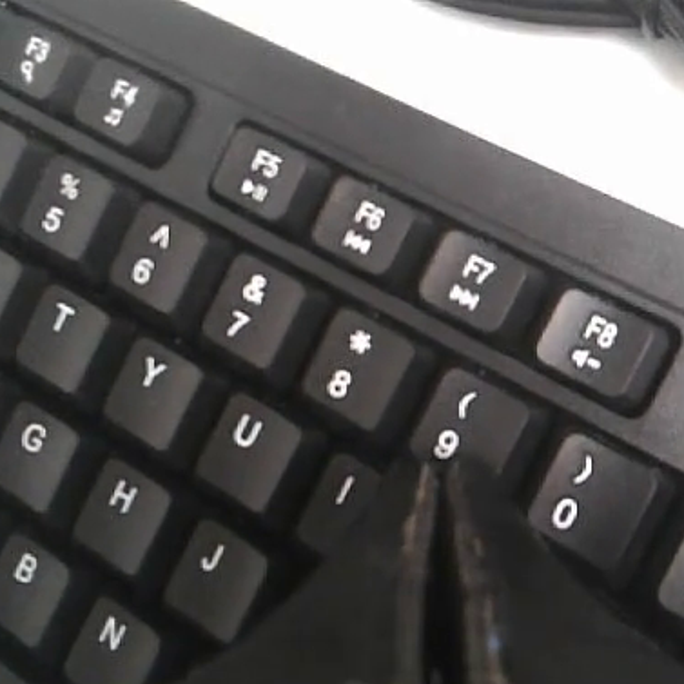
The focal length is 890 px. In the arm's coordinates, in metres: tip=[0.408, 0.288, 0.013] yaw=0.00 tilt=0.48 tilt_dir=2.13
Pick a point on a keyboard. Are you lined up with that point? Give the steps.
Keyboard: pixel (178, 282)
Going straight down, the gripper lands at: (451, 563)
Error right in the picture ~ -0.045 m
Error up in the picture ~ 0.040 m
Picture right, in the arm's axes = (cos(yaw), sin(yaw)) = (cos(0.00), sin(0.00)) = (1.000, 0.000)
Picture up, in the arm's axes = (-sin(yaw), cos(yaw)) = (0.000, 1.000)
Move = error right * picture right + error up * picture up = -0.045 * (1.000, 0.000) + 0.040 * (0.000, 1.000) = (-0.045, 0.040) m
Target = tip + move = (0.408, 0.288) + (-0.045, 0.040) = (0.363, 0.328) m
Distance to move = sqrt((-0.045)**2 + 0.040**2) = 0.060 m
Lined up (within 0.02 m)? 0.060 >= 0.02, so no
